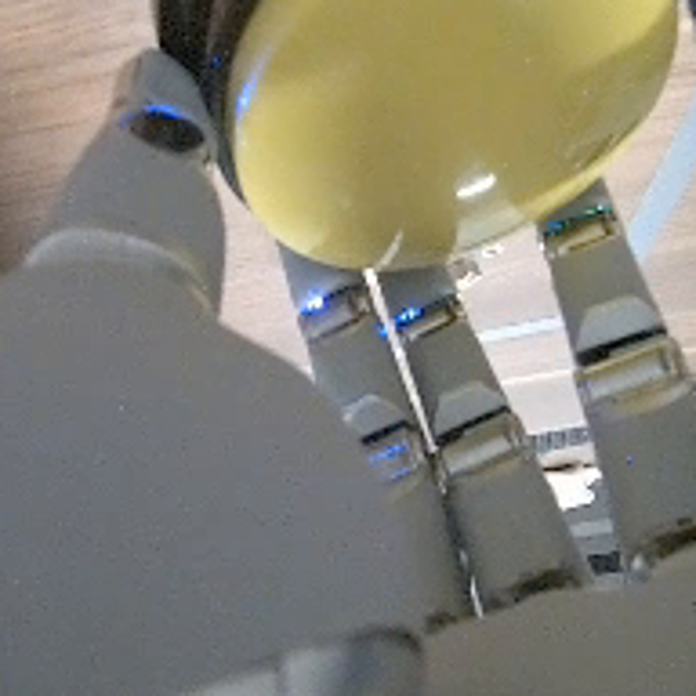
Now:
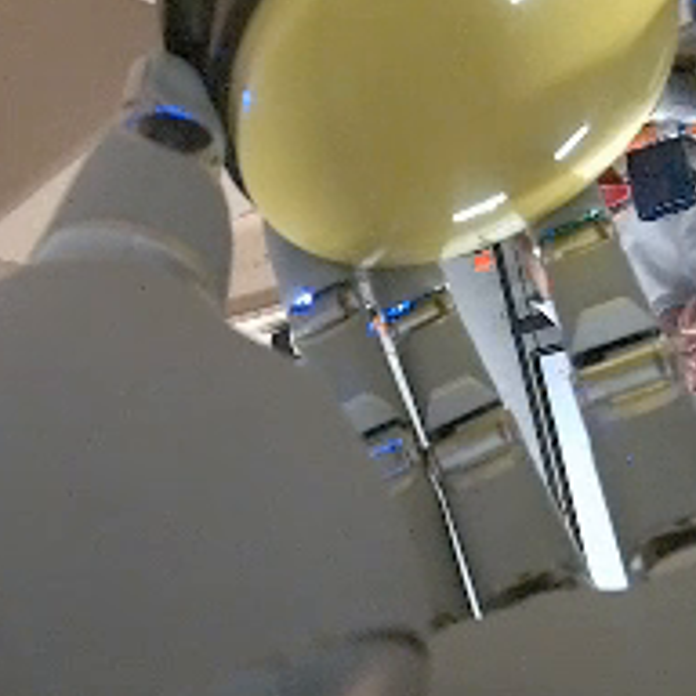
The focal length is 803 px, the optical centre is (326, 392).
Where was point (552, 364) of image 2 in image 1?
hidden
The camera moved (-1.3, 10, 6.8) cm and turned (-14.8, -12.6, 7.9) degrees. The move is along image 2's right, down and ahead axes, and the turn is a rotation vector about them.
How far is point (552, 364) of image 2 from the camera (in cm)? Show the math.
Match in image 1: hidden, so can't triangulate
Depth: about 204.0 cm
